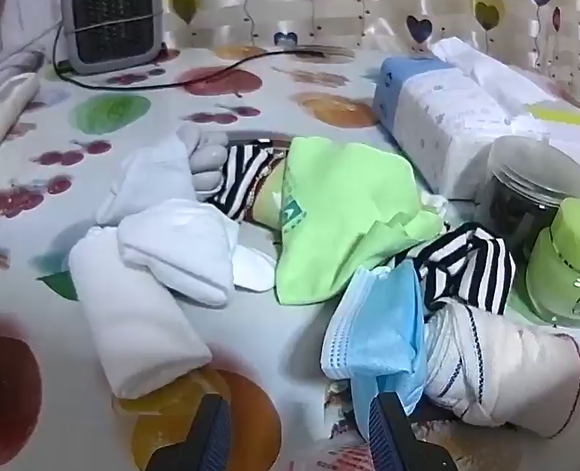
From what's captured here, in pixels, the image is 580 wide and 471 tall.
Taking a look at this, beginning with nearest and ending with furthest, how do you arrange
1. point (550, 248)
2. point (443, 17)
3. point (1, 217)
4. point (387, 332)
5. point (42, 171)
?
point (387, 332) < point (550, 248) < point (1, 217) < point (42, 171) < point (443, 17)

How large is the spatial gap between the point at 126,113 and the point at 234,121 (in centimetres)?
10.9

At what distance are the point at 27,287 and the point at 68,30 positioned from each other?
14.30 inches

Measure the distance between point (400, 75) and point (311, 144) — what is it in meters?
0.14

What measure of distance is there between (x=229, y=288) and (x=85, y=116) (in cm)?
29.9

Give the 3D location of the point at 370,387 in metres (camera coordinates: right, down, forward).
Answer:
(0.029, 0.054, 0.159)

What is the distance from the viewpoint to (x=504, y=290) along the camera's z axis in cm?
21.3

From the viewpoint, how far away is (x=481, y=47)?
739 millimetres

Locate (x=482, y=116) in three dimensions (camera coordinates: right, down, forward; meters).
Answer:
(0.129, -0.083, 0.288)

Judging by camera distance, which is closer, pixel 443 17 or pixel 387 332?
pixel 387 332

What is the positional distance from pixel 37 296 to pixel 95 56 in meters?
0.37

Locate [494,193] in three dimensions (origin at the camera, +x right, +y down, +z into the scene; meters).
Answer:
(0.127, -0.028, 0.269)

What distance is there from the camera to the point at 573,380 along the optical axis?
16.0 centimetres

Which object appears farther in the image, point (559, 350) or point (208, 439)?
point (559, 350)

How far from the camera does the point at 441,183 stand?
31.0 centimetres

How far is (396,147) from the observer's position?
0.38m

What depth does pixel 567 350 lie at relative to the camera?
0.552ft

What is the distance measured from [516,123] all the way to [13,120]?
44.8 cm

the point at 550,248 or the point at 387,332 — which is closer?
the point at 387,332

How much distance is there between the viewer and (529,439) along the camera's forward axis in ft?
0.59

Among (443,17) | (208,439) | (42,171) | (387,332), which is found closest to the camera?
(208,439)

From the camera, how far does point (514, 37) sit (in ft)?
2.32

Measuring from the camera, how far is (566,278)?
215 mm
